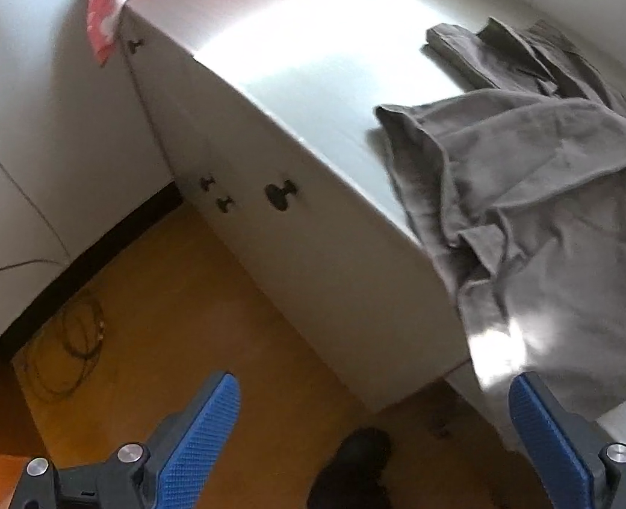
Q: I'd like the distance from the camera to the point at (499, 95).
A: It's 0.211 m away.
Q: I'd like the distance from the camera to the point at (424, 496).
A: It's 0.650 m away.
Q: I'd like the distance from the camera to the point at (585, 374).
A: It's 0.138 m away.
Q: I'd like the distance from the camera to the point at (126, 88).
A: It's 0.737 m away.
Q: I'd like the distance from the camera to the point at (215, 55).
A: It's 0.312 m away.
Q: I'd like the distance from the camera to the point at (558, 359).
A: It's 0.147 m away.
